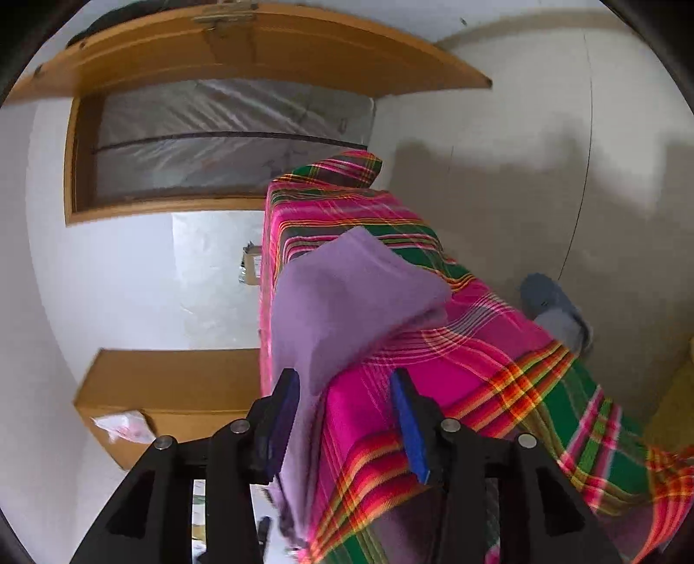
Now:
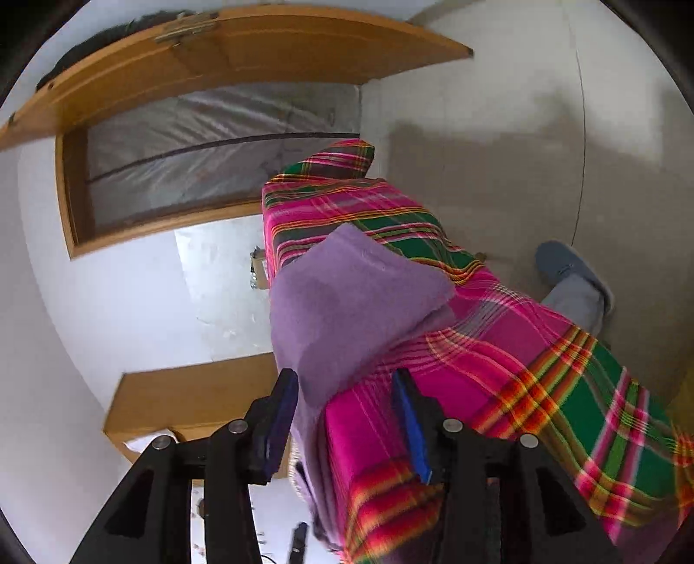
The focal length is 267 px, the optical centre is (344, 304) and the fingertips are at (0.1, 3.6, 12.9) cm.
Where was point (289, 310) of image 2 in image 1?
[295, 300]
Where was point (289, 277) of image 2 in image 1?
[299, 269]
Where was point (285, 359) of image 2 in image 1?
[284, 350]
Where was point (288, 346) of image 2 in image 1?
[290, 335]
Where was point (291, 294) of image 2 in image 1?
[300, 285]
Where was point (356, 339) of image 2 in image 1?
[359, 329]
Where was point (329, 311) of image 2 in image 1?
[338, 302]
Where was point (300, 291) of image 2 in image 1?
[309, 283]
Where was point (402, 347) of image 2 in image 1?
[401, 339]
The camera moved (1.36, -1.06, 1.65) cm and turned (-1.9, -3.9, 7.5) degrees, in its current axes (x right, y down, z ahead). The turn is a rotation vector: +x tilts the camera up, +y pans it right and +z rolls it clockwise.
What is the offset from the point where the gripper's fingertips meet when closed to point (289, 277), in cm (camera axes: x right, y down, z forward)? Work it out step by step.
Match in image 1: (299, 269)
Lens distortion: small
Corrected for the turn = (299, 269) rotated by (1.9, 3.9, -7.5) degrees = (313, 265)
Shift in x = 313 - 289 = 24 px
Pixels from centre = 313 - 344 = -31 px
Depth = (focal length × move right - pixels from centre × move ahead) / shift = (267 × 1.36 - (-31) × 1.65) / 24 = (363.12 - (-51.15)) / 24 = 414.27 / 24 = 17.3 cm
Right of the camera = (x - centre x) × depth / focal length = (289 - 344) × 17.3 / 267 = -3.6 cm
Down from the camera = (y - centre y) × depth / focal length = (277 - 304) × 17.3 / 267 = -1.7 cm
Offset = (right, down, depth) - fingertips = (-3.6, -1.7, 17.3) - (0.1, 3.6, 12.9) = (-3.7, -5.3, 4.4) cm
If I closed now, would that point be between the fingertips? no
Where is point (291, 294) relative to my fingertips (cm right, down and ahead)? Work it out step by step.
Match in image 1: (300, 285)
Lens distortion: small
Corrected for the turn = (300, 285) rotated by (1.9, 3.9, -7.5) degrees = (316, 281)
Shift in x = 316 - 291 = 25 px
Pixels from centre = 316 - 344 = -28 px
Depth = (focal length × move right - pixels from centre × move ahead) / shift = (267 × 1.36 - (-28) × 1.65) / 25 = (363.12 - (-46.2)) / 25 = 409.32 / 25 = 16.4 cm
Right of the camera = (x - centre x) × depth / focal length = (291 - 344) × 16.4 / 267 = -3.3 cm
Down from the camera = (y - centre y) × depth / focal length = (294 - 304) × 16.4 / 267 = -0.6 cm
Offset = (right, down, depth) - fingertips = (-3.3, -0.6, 16.4) - (0.1, 3.6, 12.9) = (-3.4, -4.2, 3.5) cm
If I closed now, would that point be between the fingertips? no
